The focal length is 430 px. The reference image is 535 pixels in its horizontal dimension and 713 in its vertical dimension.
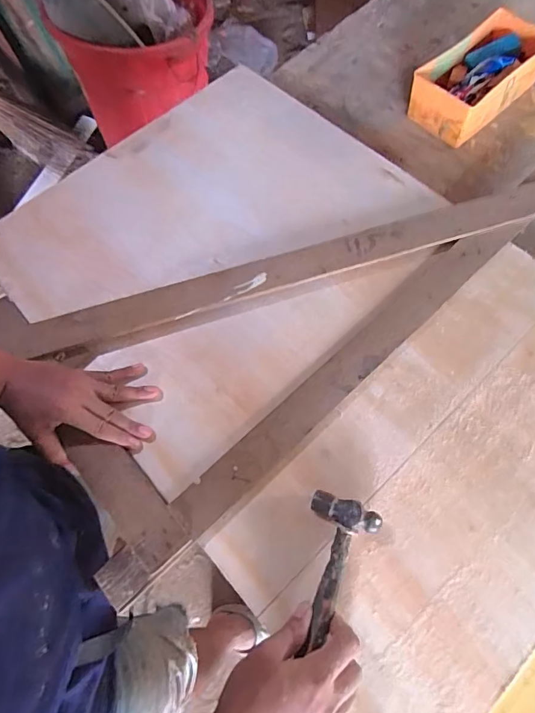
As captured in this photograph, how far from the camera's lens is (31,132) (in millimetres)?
1733

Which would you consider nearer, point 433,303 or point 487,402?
point 487,402

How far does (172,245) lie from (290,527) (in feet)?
1.508

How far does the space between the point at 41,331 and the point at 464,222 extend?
24.59 inches

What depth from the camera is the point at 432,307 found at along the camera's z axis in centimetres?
57.8

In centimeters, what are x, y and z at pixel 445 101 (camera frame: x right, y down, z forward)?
(29.7, -42.4, 70.1)

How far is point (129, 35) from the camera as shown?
1.285 metres

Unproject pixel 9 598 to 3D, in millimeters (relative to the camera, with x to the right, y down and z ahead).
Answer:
(-176, 166, 310)

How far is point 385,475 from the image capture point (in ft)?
1.650

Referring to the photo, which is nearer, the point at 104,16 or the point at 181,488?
the point at 181,488

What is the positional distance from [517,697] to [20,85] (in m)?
2.687

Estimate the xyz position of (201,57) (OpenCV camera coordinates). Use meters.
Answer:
(-0.203, -0.940, 1.370)

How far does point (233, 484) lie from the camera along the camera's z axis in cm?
51.2

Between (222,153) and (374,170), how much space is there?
262mm

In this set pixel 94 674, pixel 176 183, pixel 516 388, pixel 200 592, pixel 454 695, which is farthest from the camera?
pixel 200 592

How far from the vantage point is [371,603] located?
1.484ft

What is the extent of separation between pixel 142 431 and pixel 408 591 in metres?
0.357

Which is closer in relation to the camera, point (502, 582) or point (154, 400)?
point (502, 582)

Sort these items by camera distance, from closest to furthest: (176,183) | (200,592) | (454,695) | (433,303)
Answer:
(454,695) → (433,303) → (176,183) → (200,592)

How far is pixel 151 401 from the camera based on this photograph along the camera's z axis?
1.892 feet

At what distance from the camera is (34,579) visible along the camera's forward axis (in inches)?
13.41

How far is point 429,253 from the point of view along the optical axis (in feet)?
2.010

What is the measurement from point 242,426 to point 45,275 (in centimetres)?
40.4
